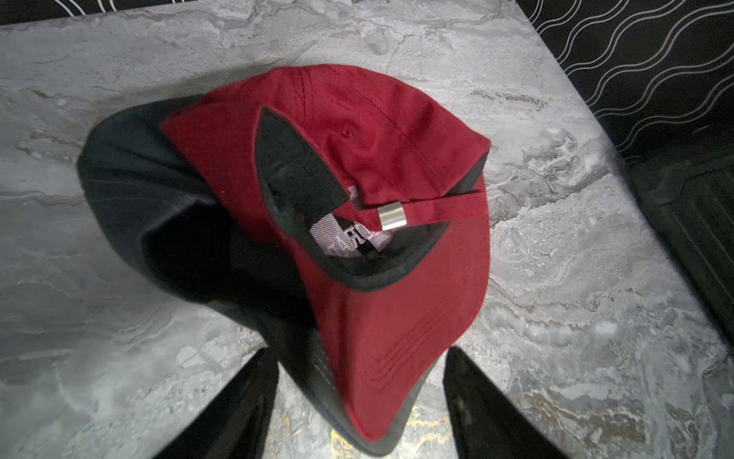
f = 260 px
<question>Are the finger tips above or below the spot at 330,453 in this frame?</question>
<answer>above</answer>
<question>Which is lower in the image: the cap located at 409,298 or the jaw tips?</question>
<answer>the jaw tips</answer>
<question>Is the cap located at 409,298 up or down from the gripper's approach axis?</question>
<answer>down</answer>
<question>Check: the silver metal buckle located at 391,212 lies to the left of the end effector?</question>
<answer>no</answer>
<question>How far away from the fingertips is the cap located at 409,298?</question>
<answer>3.5 in</answer>
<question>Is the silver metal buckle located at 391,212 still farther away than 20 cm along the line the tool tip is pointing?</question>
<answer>no</answer>
